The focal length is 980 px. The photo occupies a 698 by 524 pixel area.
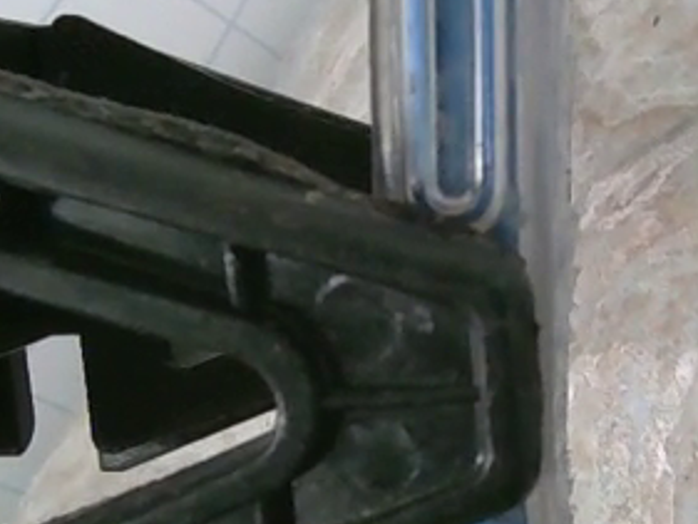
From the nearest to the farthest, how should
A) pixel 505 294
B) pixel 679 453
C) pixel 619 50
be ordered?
pixel 505 294 → pixel 679 453 → pixel 619 50

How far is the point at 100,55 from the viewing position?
0.147 meters

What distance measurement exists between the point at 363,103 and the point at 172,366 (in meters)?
0.386

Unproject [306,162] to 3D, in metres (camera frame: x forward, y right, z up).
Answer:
(0.141, -0.006, 0.014)

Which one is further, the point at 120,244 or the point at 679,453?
the point at 679,453

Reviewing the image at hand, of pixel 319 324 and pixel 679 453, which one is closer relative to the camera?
pixel 319 324

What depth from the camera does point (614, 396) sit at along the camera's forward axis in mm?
283

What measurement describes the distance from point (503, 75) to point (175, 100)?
0.093 meters

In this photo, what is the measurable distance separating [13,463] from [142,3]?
12.70 inches

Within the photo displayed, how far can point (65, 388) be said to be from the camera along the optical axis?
27.06 inches

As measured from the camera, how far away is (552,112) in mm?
61

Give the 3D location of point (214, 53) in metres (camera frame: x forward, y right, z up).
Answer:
(0.704, -0.092, 0.146)

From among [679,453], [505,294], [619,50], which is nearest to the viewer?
[505,294]

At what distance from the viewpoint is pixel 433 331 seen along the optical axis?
0.055 metres

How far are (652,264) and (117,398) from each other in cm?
19.4

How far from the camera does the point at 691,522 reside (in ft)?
0.789

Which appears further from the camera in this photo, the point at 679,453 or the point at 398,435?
the point at 679,453

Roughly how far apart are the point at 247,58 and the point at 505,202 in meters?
0.674

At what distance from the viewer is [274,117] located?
0.142m

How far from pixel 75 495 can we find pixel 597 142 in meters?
0.378

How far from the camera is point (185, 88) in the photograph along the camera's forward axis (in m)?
0.145

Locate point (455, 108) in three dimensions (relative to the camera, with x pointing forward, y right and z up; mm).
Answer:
(59, 7, 9)

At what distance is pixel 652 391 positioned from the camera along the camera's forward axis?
0.272 m
